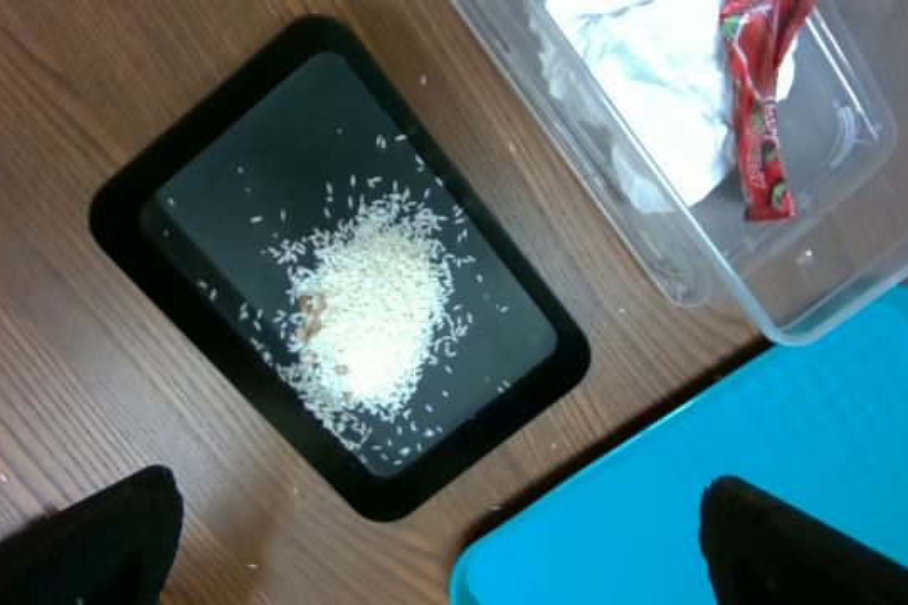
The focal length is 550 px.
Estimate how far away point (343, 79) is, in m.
0.338
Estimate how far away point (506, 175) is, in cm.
35.8
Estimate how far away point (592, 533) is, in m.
0.417
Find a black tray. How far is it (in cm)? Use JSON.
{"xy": [279, 135], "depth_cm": 34.1}
